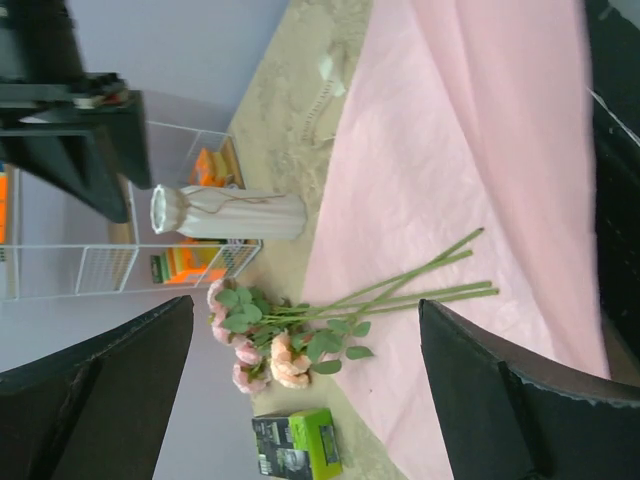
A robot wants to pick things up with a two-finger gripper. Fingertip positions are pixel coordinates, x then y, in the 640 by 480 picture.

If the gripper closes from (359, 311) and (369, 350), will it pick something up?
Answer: No

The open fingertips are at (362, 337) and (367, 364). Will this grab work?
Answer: Yes

